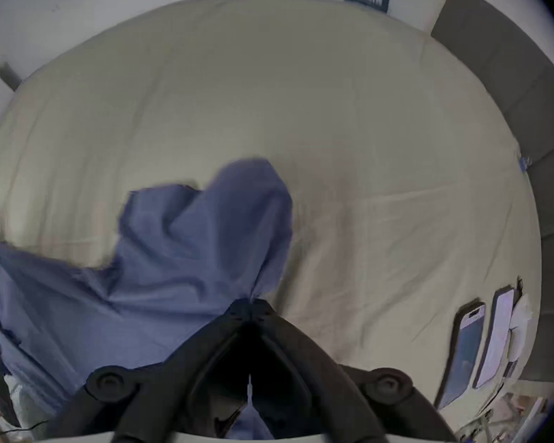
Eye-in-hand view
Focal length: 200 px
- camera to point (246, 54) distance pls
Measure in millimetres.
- That's 228mm.
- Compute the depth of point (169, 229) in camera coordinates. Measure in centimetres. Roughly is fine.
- Roughly 16cm.
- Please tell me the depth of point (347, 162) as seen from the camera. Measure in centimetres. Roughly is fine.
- Around 19cm.
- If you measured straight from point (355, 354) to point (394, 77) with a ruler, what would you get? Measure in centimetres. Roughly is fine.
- roughly 38cm
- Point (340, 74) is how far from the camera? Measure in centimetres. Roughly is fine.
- 23cm, roughly.
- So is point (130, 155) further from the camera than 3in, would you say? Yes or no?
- yes
